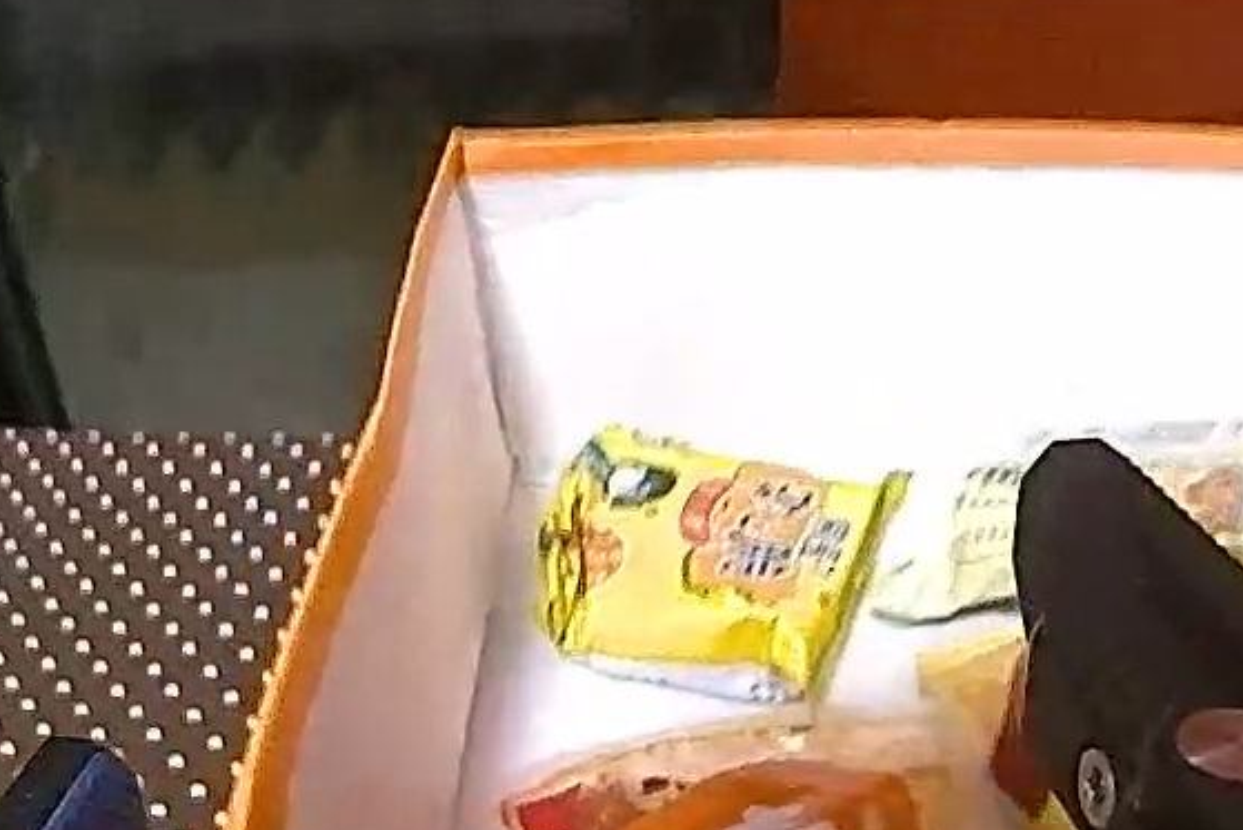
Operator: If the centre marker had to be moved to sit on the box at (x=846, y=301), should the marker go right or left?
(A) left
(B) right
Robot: (B)
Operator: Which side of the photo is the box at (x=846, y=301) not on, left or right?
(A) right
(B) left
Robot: (B)
